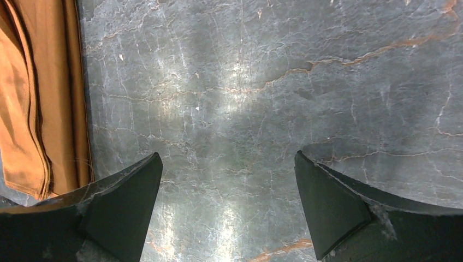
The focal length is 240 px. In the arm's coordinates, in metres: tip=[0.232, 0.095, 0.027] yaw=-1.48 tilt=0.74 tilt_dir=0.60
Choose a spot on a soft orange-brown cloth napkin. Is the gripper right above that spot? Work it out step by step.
Soft orange-brown cloth napkin: at (43, 135)
Going straight down, the gripper lands at: (240, 148)
Offset right in the image ≈ -0.232 m
Offset up in the image ≈ -0.015 m, after correcting for the viewing angle (in raw pixels, the point is above the landing spot)
Image right, in the arm's axes = (cos(yaw), sin(yaw)) = (cos(-1.48), sin(-1.48)) = (0.091, -0.996)
Image up, in the arm's axes = (-sin(yaw), cos(yaw)) = (0.996, 0.091)
Move = offset right × image right + offset up × image up = -0.232 × (0.091, -0.996) + (-0.015) × (0.996, 0.091) = (-0.036, 0.230) m
Target = tip + move = (0.232, 0.095) + (-0.036, 0.230) = (0.196, 0.325) m
Distance to move = √((-0.036)² + 0.230²) = 0.233 m
Lined up (within 0.02 m)? 0.233 ≥ 0.02, so no
